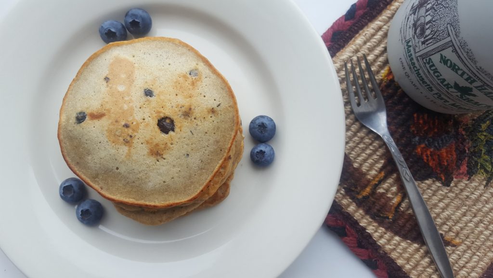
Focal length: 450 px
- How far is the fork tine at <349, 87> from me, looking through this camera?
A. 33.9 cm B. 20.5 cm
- A.
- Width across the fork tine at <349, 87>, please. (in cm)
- 0.4 cm
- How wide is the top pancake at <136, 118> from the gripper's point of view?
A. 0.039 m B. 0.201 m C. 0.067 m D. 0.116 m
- D.
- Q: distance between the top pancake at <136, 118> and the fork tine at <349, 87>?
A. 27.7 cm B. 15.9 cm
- B.
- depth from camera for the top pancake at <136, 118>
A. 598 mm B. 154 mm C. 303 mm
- C.
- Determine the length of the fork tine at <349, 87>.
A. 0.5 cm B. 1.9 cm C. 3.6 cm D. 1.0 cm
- C.
